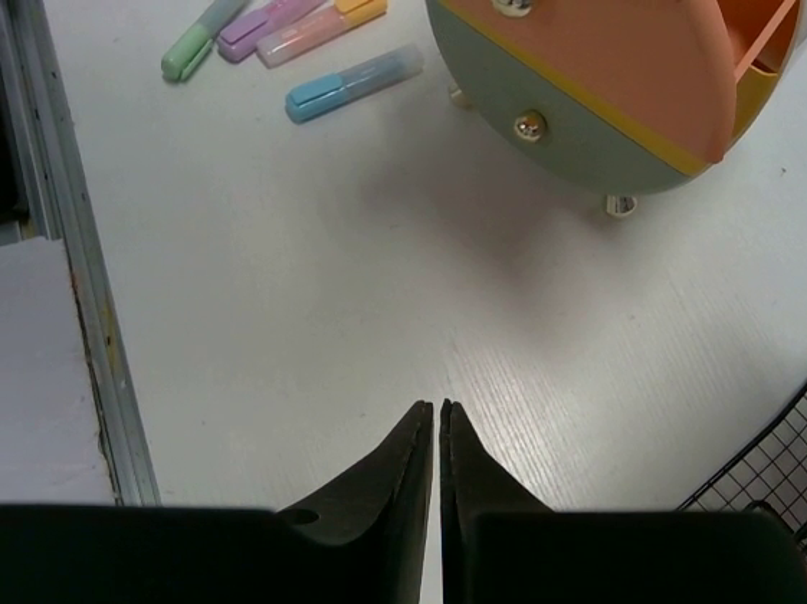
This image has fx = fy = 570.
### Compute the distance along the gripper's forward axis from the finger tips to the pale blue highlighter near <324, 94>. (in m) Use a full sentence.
The pale blue highlighter near <324, 94> lies ahead of the gripper tips, along the gripper axis, by 0.353 m.

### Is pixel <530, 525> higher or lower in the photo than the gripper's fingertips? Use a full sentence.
Pixel <530, 525> is lower in the photo.

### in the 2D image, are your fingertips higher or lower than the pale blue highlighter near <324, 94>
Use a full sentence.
The fingertips are lower in the 2D image.

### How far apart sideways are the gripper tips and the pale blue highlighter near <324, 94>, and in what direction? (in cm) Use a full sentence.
In the left-right direction, the pale blue highlighter near <324, 94> is displaced from the claw by 10.3 cm to the left.

